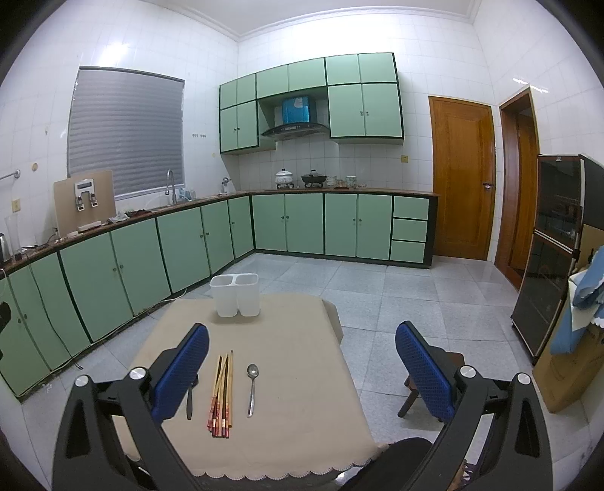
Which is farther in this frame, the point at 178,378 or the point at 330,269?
the point at 330,269

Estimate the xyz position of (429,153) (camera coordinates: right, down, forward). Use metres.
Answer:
(1.530, -1.244, 2.281)

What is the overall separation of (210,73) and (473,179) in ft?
12.286

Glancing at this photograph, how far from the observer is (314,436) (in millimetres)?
333

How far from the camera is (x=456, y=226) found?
7.962 feet

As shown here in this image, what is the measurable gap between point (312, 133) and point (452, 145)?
1.764 metres

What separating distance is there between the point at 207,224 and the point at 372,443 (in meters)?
2.201

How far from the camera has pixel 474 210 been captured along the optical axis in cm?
226.5

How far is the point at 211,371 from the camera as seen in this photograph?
0.493 metres

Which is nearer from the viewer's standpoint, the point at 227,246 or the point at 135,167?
the point at 135,167

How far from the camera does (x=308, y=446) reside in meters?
0.311

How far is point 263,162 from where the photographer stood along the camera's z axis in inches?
123.00

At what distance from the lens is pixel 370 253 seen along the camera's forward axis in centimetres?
244.2

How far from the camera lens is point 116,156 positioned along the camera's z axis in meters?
1.506

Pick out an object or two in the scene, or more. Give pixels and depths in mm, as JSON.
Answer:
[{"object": "table", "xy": [302, 378], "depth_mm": 482}]

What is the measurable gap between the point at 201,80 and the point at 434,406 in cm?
349.3

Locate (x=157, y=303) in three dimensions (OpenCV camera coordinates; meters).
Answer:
(-1.215, 0.394, 1.659)

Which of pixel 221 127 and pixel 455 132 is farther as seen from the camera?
pixel 221 127
